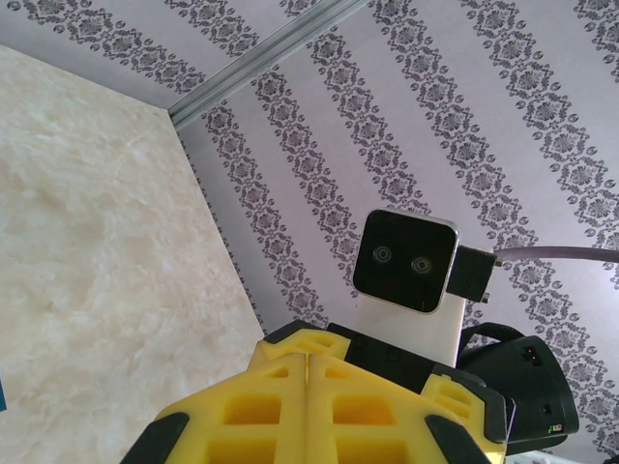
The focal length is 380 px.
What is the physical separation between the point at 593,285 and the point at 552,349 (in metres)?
0.125

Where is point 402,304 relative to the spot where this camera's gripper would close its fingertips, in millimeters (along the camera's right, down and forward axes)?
(44, -3, 79)

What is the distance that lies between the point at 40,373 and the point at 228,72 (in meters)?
0.635

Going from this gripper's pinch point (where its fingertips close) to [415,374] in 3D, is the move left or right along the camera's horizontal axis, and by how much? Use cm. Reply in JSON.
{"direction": "right", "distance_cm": 4.7}

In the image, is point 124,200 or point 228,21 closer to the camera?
point 124,200

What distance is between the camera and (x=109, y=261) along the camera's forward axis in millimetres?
475

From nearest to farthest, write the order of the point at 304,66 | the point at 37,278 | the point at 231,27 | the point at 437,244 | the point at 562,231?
1. the point at 437,244
2. the point at 37,278
3. the point at 562,231
4. the point at 231,27
5. the point at 304,66

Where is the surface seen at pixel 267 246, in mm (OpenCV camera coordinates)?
(-74, 22, 792)

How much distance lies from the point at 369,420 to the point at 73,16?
2.108ft

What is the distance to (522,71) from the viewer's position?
0.628 metres

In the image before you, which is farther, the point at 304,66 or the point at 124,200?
the point at 304,66

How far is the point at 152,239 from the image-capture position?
0.565 m

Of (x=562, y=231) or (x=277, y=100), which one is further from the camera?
(x=277, y=100)

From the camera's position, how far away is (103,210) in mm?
503

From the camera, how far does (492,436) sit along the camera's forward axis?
0.361 ft

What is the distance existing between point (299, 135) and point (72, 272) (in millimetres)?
485

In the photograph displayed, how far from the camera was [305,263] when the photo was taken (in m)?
0.768

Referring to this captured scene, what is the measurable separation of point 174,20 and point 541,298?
756mm

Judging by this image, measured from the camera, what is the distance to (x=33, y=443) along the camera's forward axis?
317mm

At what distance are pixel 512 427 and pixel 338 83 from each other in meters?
0.657

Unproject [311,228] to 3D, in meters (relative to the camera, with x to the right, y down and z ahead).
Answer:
(0.018, -0.013, 0.761)

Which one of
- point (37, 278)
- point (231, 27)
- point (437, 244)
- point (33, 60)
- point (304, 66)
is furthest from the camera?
point (304, 66)

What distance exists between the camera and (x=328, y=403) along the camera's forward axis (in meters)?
0.068

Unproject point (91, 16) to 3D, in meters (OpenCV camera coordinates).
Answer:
(-0.297, -0.306, 0.527)

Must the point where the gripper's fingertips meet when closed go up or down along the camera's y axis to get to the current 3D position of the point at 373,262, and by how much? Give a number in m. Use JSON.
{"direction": "up", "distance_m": 0.021}

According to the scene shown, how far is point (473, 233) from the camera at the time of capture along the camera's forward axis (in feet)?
2.182

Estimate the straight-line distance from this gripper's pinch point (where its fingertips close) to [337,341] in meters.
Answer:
0.065
